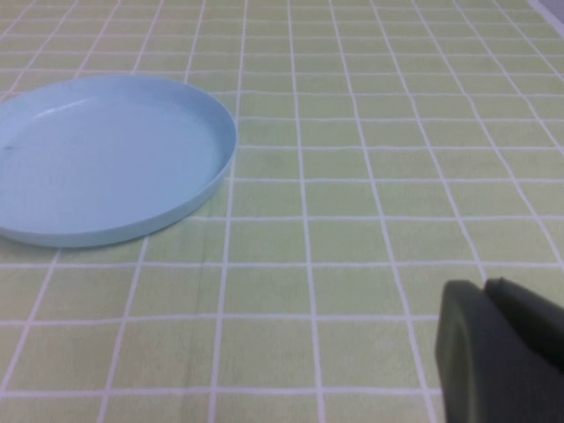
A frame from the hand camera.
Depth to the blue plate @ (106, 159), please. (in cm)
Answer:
40.3 centimetres.
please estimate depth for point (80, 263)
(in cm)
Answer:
32.3 centimetres.
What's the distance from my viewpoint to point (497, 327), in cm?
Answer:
9.3 centimetres.
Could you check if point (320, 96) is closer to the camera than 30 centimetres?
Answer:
No.
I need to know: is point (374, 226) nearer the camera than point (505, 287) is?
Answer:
No.
